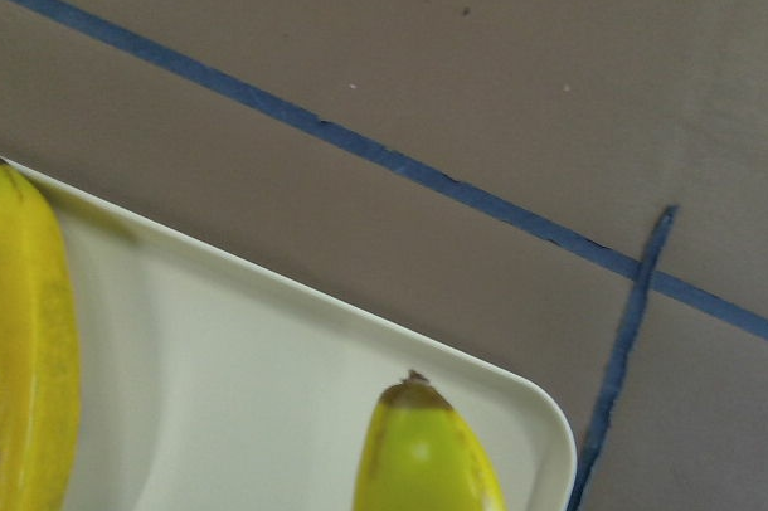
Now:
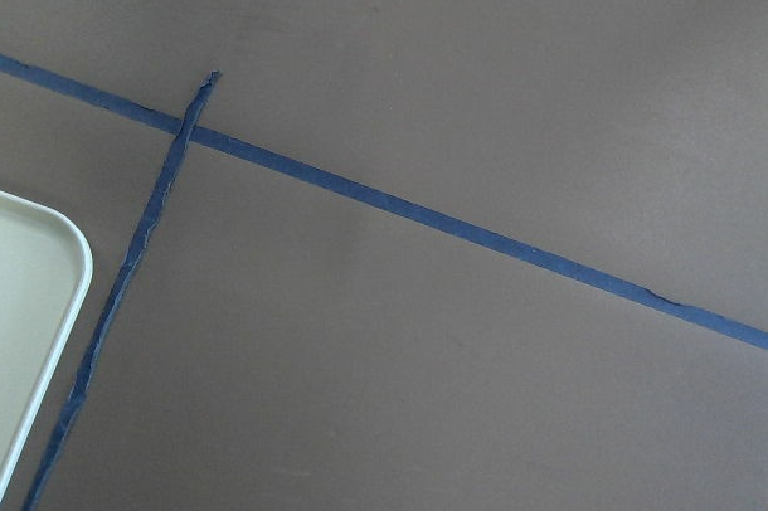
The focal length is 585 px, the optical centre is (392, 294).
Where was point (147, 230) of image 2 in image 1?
[610, 402]
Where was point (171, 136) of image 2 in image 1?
[629, 282]
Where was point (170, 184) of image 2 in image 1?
[633, 343]
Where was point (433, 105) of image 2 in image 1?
out of view
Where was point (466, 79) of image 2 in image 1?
out of view
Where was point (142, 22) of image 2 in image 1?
[588, 139]
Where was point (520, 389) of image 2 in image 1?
out of view
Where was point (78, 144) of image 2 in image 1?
[523, 288]
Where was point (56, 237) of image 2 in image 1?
[509, 412]
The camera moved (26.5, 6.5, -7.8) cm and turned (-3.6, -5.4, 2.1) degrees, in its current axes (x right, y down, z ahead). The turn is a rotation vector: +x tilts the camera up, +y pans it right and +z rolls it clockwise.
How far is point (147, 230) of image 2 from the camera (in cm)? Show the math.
Same point in image 1: (610, 402)
Lens distortion: small
With the camera's turn undone = (610, 402) rotated by (3.6, 5.4, -2.1) degrees = (676, 359)
Parallax in x = 676 − 147 = 529 px
Pixels from centre = 676 − 392 = 284 px
Depth = (focal length × move right − pixels from centre × move ahead) ÷ parallax = (585 × 26.5 − 284 × (-7.8)) ÷ 529 = (15502.5 − (-2215.2)) ÷ 529 = 17717.7 ÷ 529 = 33.5 cm
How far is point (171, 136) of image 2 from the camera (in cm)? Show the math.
Same point in image 1: (629, 282)
Lens distortion: small
With the camera's turn undone = (629, 282) rotated by (3.6, 5.4, -2.1) degrees = (696, 234)
Parallax in x = 696 − 171 = 525 px
Pixels from centre = 696 − 392 = 304 px
Depth = (focal length × move right − pixels from centre × move ahead) ÷ parallax = (585 × 26.5 − 304 × (-7.8)) ÷ 525 = (15502.5 − (-2371.2)) ÷ 525 = 17873.7 ÷ 525 = 34.0 cm
